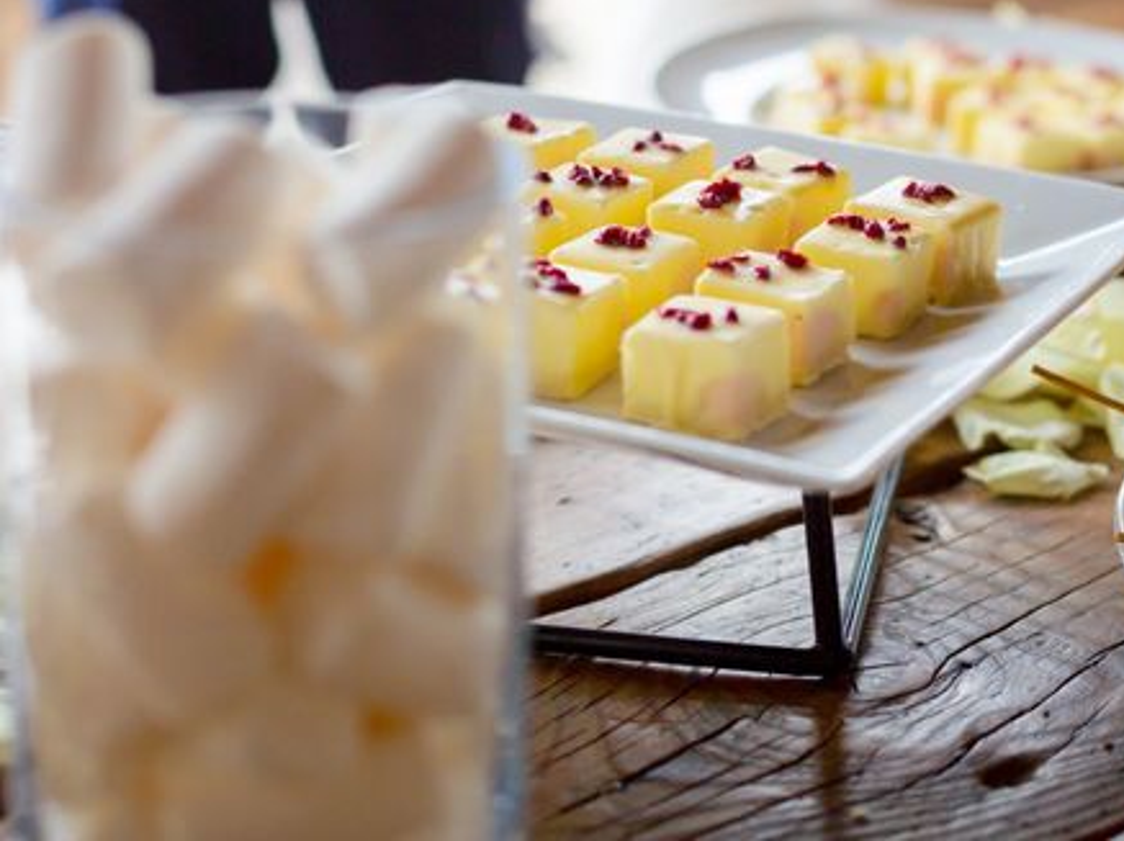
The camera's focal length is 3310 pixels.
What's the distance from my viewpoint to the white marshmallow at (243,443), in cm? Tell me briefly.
Maybe 57.1 cm.
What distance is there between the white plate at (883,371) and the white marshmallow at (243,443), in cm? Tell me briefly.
Roughly 23.6 cm.
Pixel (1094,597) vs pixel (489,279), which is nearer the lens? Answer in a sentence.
Pretty sure it's pixel (489,279).
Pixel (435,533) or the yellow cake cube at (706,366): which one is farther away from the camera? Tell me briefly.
the yellow cake cube at (706,366)
